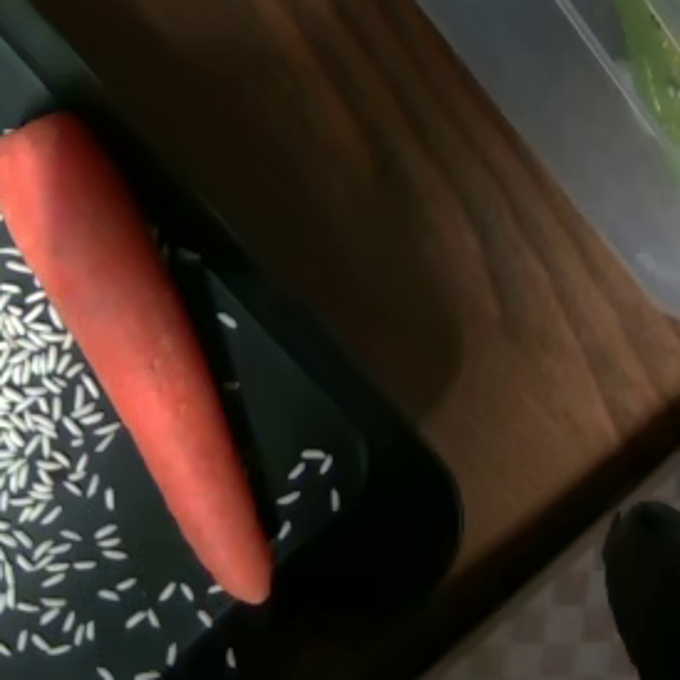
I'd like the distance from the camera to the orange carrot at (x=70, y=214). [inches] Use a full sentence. Along the camera's viewing axis, the orange carrot at (x=70, y=214) is 7.2 in out.
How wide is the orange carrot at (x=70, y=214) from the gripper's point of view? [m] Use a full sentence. Width-wise, the orange carrot at (x=70, y=214) comes in at 0.024 m.
